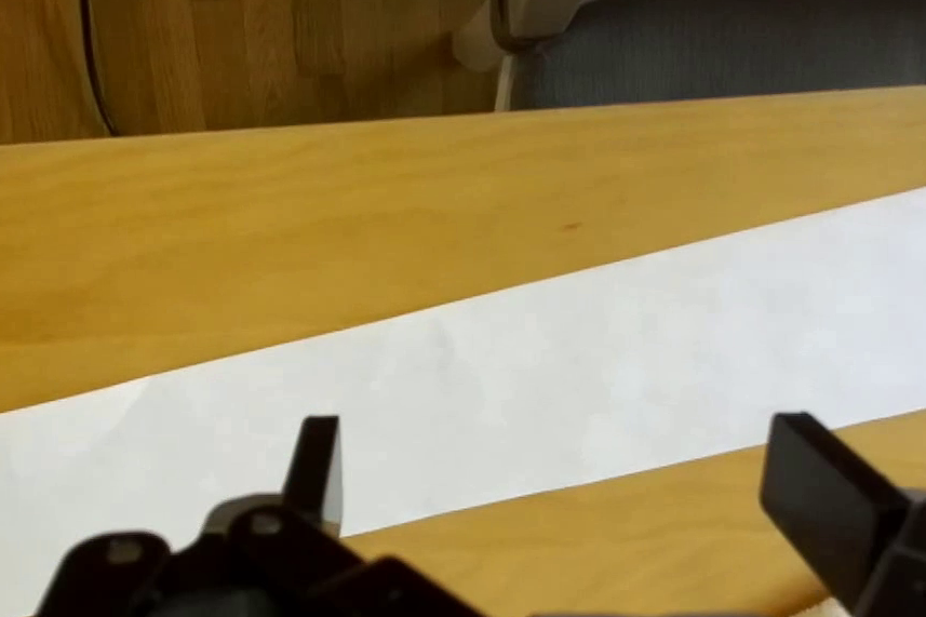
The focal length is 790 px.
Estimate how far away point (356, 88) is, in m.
0.95
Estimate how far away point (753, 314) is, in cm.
25.4
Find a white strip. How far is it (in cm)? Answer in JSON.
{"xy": [882, 308], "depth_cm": 25.4}
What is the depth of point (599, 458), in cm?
26.6
